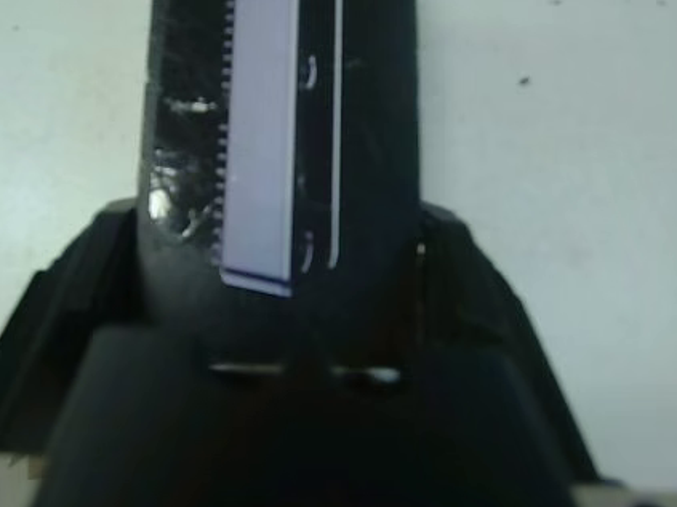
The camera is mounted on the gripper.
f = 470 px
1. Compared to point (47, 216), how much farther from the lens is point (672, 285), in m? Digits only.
0.034
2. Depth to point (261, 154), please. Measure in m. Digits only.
0.092
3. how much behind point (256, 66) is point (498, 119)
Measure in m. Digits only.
0.036
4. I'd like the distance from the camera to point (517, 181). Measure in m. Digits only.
0.129
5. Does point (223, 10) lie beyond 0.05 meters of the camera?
Yes.
